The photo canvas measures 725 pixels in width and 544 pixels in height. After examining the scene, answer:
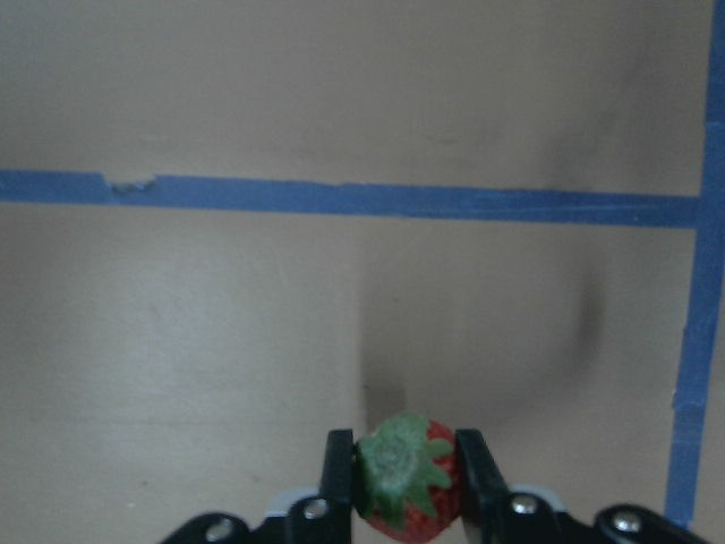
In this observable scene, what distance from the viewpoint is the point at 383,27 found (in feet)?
0.52

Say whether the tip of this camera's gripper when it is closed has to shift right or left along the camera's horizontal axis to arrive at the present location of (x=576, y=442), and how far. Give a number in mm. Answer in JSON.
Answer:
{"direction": "right", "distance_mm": 57}

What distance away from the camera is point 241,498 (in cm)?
17.5

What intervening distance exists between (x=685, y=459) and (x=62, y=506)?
20.7 cm

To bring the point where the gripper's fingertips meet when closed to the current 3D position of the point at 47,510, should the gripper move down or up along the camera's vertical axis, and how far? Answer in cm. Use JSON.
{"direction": "down", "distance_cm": 2.2}

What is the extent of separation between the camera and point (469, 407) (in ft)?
0.56

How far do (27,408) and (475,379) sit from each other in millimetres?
147

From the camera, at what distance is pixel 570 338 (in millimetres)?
167

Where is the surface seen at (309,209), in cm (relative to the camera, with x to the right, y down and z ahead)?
(-1.7, -2.0, 16.4)

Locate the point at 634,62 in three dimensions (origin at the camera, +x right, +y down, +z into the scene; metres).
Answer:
(0.081, -0.063, 0.158)

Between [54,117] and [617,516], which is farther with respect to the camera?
[54,117]

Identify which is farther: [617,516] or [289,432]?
[289,432]

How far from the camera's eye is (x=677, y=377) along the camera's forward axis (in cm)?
16.8

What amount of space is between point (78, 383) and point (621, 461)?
0.18 metres

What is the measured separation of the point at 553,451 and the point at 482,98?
0.12m

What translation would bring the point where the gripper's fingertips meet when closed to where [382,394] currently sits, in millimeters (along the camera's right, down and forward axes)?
(-6, -19, 10)

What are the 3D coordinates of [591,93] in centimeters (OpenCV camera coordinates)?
(6.9, -5.5, 15.9)

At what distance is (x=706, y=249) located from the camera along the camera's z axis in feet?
0.54

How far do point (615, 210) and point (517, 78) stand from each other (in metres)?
0.05

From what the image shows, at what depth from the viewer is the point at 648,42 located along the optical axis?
0.16 metres

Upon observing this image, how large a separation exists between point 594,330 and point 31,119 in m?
0.19

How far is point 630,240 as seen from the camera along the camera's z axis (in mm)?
164

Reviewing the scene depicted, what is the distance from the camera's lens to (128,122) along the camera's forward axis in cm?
16.2

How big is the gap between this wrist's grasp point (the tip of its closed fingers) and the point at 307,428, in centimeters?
3.3
